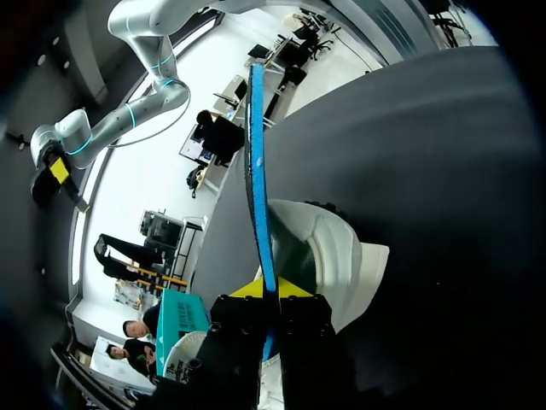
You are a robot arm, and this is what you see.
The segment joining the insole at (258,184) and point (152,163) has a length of 311 centimetres.
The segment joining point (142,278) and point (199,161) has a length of 194 centimetres.
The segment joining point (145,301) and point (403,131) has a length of 367 centimetres.
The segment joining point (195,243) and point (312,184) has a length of 297 centimetres.
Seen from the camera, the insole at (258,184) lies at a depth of 8 centimetres.
